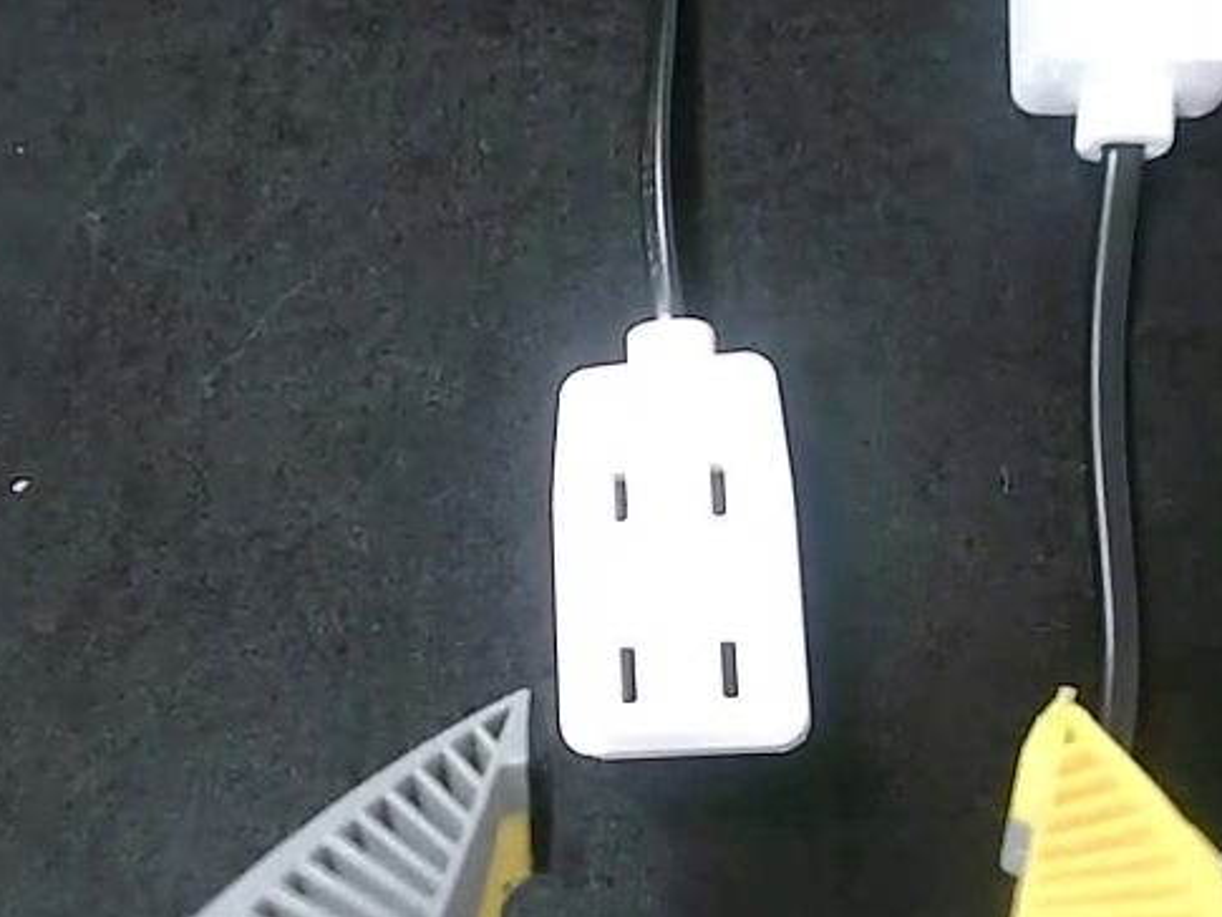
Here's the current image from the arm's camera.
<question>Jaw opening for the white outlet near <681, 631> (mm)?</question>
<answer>That'd be about 28 mm.</answer>
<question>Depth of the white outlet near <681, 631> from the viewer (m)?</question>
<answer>About 0.133 m from the camera.</answer>
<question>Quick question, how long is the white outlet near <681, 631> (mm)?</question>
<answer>Roughly 56 mm at its longest.</answer>
